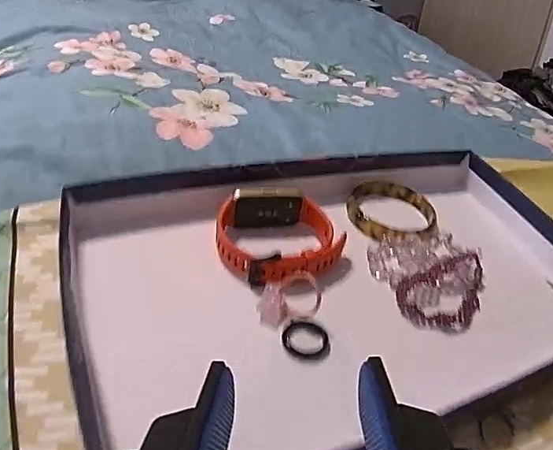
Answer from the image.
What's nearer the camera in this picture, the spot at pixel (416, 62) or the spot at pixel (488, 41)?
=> The spot at pixel (416, 62).
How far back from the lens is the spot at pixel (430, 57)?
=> About 105.5 centimeters.
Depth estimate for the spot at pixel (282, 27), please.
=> About 107.7 centimeters.
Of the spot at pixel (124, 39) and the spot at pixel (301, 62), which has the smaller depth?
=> The spot at pixel (124, 39).
